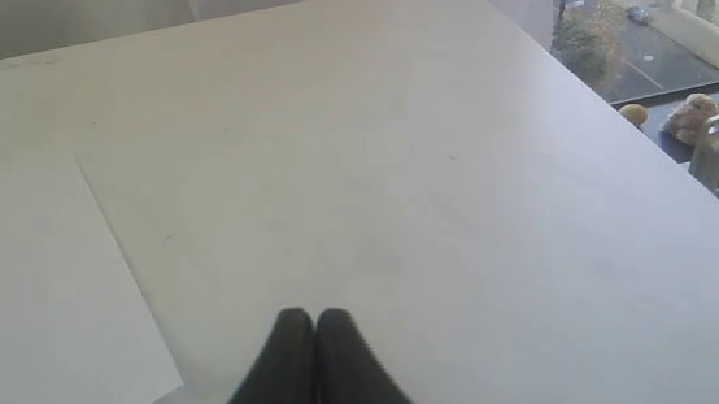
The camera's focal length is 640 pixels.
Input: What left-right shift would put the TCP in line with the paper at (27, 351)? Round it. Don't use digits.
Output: left six inches
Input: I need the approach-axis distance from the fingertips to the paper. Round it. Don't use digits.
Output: seven inches
